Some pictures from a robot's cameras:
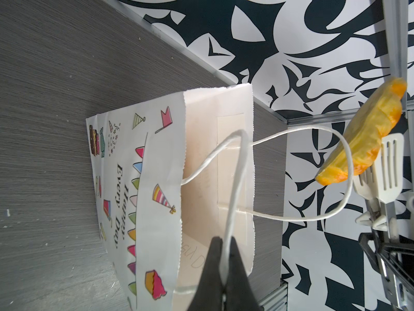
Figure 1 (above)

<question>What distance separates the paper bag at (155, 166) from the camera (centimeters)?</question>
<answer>12.8 cm</answer>
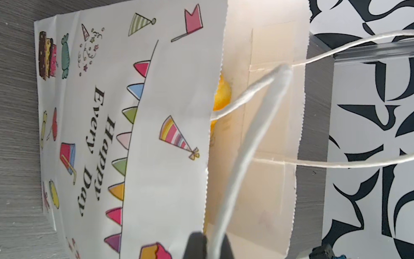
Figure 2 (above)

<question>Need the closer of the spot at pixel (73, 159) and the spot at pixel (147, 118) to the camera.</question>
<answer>the spot at pixel (147, 118)</answer>
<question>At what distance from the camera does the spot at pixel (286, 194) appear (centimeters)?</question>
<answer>22.3 cm</answer>
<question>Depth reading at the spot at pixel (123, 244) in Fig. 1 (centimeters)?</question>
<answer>16.8 cm</answer>
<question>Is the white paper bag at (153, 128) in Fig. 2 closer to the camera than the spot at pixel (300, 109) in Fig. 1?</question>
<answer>yes</answer>
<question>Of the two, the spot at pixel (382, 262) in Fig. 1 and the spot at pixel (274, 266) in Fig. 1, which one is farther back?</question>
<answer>the spot at pixel (274, 266) in Fig. 1</answer>
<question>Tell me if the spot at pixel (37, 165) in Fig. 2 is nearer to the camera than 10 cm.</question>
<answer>no</answer>
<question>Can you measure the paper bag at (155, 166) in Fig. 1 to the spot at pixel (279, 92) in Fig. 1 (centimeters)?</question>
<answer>66.4 cm</answer>
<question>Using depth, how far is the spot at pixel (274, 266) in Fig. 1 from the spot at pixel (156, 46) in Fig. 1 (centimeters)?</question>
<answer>89.7 cm</answer>
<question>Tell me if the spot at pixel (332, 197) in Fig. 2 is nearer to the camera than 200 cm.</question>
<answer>yes</answer>
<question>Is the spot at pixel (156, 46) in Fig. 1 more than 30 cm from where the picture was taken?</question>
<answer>yes</answer>
